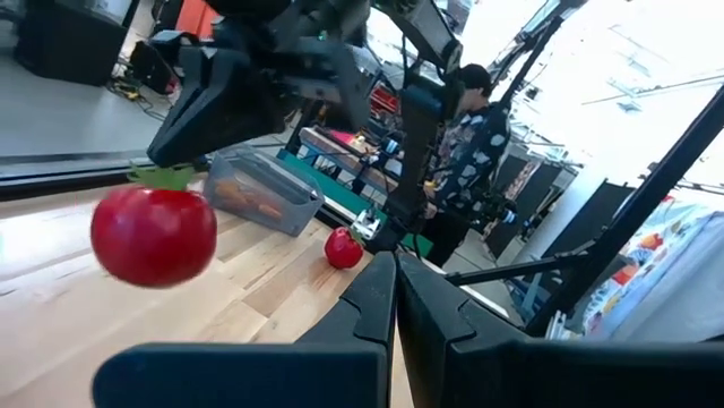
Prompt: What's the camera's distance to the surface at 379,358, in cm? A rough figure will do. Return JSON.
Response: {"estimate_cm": 3}

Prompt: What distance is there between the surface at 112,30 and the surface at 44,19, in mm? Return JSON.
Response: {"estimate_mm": 470}

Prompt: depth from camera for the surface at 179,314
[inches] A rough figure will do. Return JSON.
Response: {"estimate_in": 14}

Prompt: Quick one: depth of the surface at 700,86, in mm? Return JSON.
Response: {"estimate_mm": 3504}

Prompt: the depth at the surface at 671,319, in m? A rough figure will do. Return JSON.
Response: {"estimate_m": 2.41}

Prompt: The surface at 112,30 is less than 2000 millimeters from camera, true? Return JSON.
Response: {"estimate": false}

